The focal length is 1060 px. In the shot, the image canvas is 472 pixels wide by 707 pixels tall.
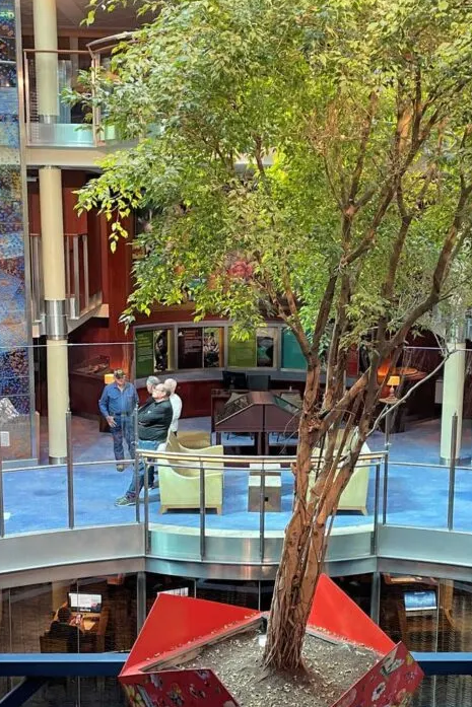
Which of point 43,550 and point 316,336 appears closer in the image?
point 316,336

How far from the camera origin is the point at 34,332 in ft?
39.3

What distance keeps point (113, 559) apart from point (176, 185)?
3858 mm

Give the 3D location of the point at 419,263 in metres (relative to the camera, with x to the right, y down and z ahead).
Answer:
(0.99, -0.49, 5.67)

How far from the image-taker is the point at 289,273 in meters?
5.30

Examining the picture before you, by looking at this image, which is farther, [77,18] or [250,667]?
[77,18]

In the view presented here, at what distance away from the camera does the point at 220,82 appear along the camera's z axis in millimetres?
4870

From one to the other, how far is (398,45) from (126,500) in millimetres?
4648

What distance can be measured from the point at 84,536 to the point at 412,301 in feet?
11.7

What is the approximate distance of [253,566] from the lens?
802 centimetres

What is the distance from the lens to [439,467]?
814 cm

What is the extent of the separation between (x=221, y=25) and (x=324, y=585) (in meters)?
3.37

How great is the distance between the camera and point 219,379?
15.5 metres

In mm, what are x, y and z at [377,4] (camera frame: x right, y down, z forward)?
(624, -1541, 4700)

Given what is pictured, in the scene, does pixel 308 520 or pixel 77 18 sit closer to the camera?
pixel 308 520

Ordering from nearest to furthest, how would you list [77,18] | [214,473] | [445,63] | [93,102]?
1. [445,63]
2. [93,102]
3. [214,473]
4. [77,18]

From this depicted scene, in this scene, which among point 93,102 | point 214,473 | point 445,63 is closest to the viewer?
point 445,63

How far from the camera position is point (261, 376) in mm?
14253

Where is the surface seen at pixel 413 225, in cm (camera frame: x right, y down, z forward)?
(95, -68, 563)

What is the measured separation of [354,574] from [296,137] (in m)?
4.11

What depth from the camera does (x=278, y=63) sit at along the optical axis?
4954mm

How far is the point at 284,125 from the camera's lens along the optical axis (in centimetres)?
525

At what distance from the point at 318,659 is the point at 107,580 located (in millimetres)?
2802
